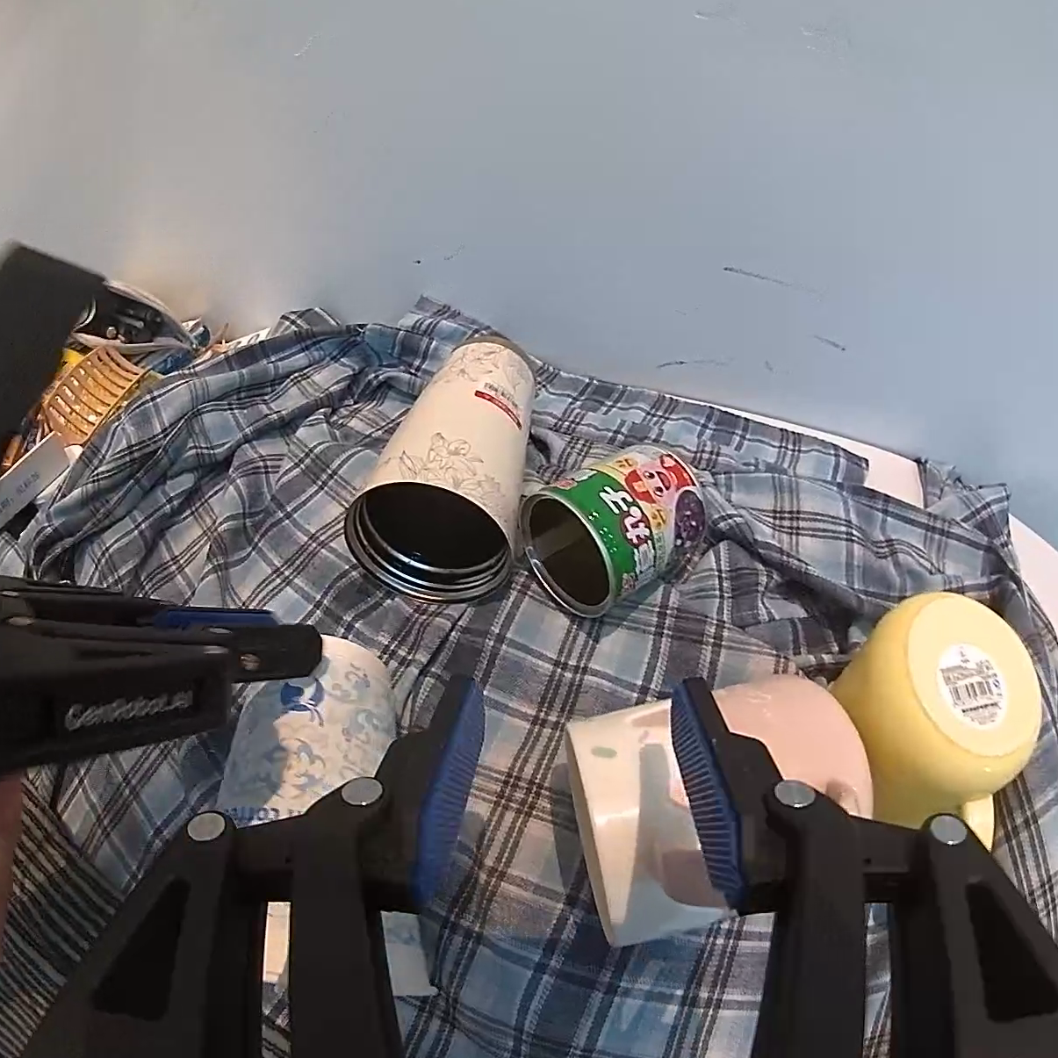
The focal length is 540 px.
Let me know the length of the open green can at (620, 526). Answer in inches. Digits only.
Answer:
4
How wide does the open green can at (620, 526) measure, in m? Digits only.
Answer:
0.06
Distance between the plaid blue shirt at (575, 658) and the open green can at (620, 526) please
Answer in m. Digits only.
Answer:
0.07
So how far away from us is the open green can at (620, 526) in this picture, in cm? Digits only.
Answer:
23
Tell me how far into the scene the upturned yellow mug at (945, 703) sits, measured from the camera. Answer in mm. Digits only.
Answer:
145
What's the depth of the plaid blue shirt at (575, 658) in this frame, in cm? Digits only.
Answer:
26
